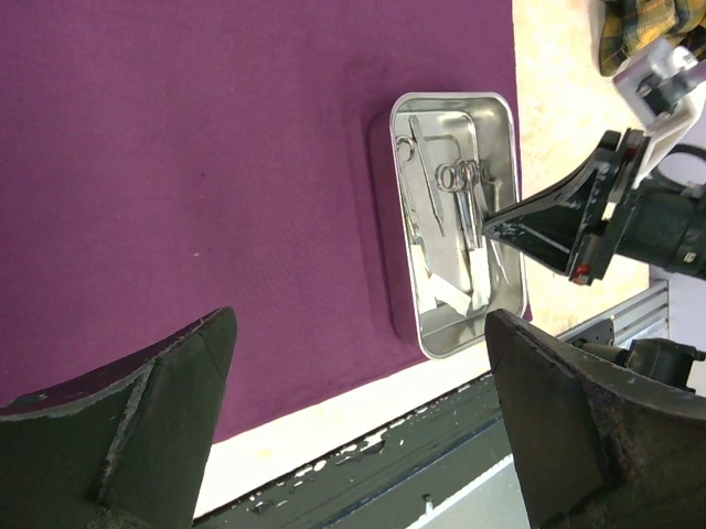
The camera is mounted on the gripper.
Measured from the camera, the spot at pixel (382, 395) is 424 mm away.
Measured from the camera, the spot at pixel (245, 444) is 348 mm away.
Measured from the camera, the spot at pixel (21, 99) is 253 mm away.
